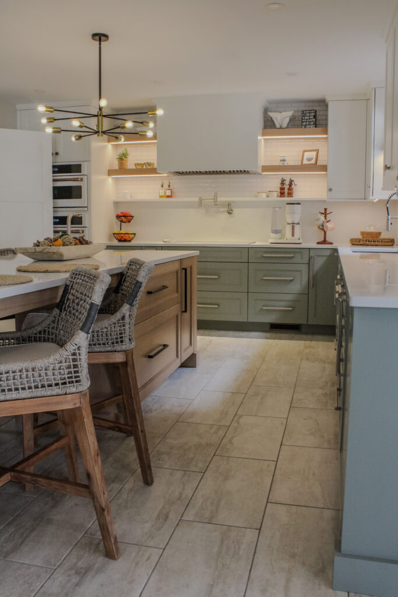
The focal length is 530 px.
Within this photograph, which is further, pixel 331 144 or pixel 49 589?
pixel 331 144

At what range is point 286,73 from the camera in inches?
188

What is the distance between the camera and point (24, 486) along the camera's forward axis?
2.17 metres

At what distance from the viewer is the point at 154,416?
9.93 ft

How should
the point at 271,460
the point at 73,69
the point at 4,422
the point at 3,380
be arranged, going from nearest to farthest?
the point at 3,380 < the point at 271,460 < the point at 4,422 < the point at 73,69

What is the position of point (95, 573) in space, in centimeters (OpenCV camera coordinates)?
(-32, 86, 164)

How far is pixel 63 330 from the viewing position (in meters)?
1.88

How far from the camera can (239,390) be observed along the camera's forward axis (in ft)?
11.6

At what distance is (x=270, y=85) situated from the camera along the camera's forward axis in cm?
521

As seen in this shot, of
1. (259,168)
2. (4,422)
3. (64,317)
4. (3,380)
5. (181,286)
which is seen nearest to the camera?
(3,380)

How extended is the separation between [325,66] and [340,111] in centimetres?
94

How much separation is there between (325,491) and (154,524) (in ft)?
2.38

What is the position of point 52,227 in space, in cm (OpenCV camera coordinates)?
(-162, -79, 582)

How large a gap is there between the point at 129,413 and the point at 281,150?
4.46 m

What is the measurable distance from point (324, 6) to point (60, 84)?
2848mm

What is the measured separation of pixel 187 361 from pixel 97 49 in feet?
8.47

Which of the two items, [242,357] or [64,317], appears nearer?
[64,317]

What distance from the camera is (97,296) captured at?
1613 millimetres

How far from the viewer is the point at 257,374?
393 cm

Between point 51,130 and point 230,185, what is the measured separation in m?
2.51

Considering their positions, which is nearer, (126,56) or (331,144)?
(126,56)

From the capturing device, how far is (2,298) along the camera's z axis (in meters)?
1.76

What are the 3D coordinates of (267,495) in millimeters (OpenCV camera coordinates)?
(279, 799, 2139)
